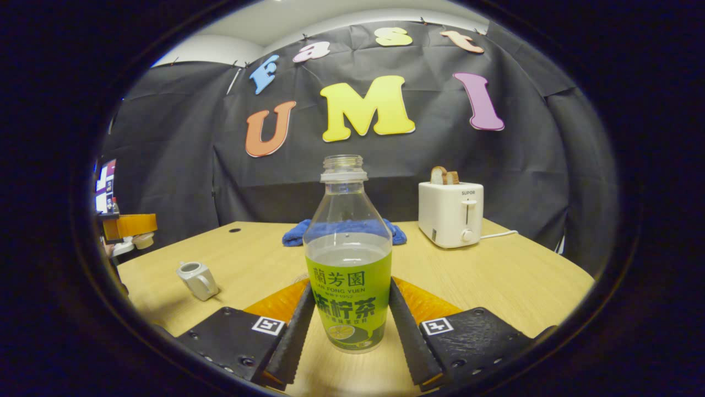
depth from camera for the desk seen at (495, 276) Its depth is about 22.6cm.
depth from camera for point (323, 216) Its depth is about 11.5cm.
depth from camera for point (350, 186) Its depth is about 11.4cm.
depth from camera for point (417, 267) Its depth is about 31.6cm.
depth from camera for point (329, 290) Its depth is about 10.9cm.
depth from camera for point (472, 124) Its depth is about 46.8cm.
